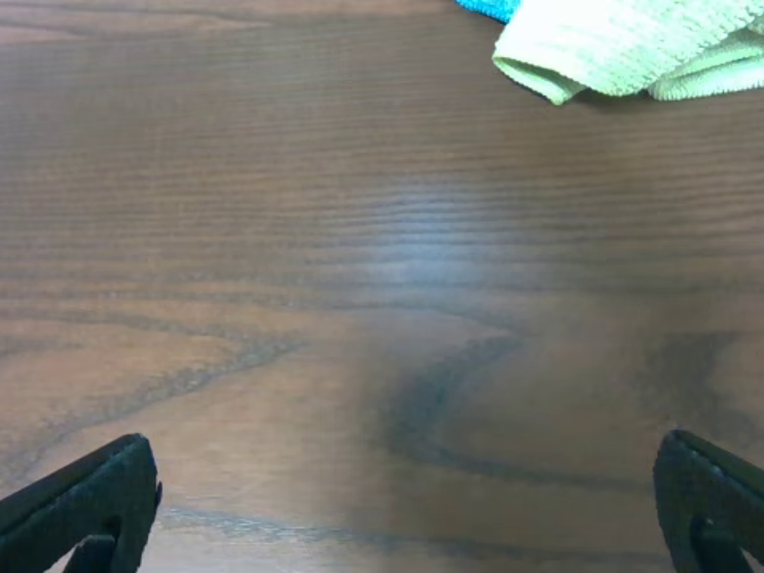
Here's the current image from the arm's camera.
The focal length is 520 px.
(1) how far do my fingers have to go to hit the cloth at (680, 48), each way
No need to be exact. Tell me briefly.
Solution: Estimate: 12 cm right, 7 cm up and 16 cm forward.
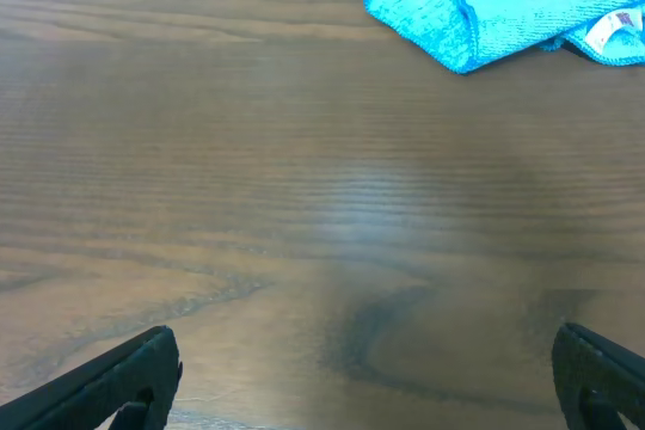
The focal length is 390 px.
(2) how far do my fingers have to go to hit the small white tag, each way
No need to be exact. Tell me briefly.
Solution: Estimate: 17 cm right, 8 cm up and 21 cm forward.
